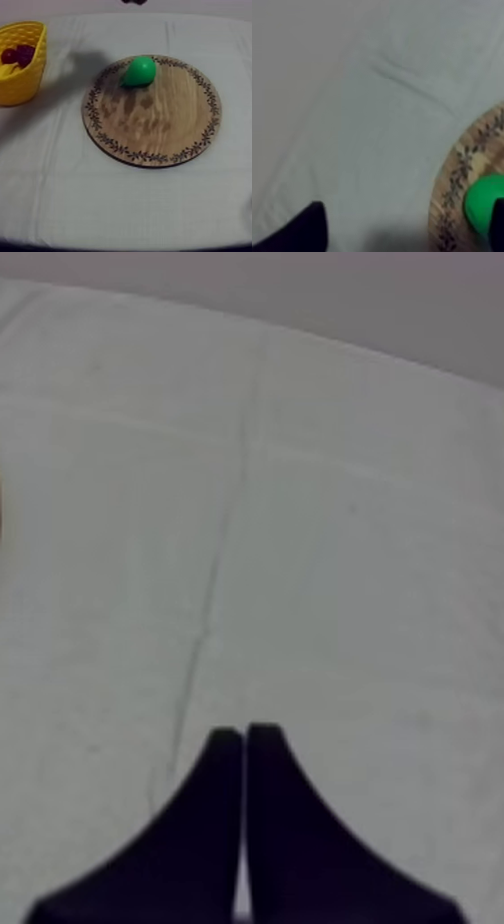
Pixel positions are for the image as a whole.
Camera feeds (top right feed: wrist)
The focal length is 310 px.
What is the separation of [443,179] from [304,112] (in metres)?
0.243

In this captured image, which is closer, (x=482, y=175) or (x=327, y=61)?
(x=482, y=175)

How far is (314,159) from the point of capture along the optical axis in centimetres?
52.1

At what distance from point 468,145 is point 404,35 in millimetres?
229

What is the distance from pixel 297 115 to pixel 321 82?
0.221 feet

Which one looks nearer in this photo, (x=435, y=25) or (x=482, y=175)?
(x=482, y=175)

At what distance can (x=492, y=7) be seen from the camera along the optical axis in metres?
0.464

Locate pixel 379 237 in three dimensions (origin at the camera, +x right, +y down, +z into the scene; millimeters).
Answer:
(1, 165, 438)

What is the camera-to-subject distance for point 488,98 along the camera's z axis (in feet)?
1.394

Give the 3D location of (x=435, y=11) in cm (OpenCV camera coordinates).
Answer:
(9.8, -20.2, 51.0)

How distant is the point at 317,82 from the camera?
49.6 centimetres

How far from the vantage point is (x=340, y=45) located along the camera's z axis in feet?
1.651

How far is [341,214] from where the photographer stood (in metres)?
0.478

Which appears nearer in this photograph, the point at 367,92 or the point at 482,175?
the point at 482,175

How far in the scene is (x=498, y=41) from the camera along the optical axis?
44.2 cm

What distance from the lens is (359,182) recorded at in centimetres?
47.9

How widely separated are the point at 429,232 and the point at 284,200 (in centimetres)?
25.8

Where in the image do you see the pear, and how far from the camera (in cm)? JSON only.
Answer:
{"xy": [484, 194], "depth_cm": 34.7}
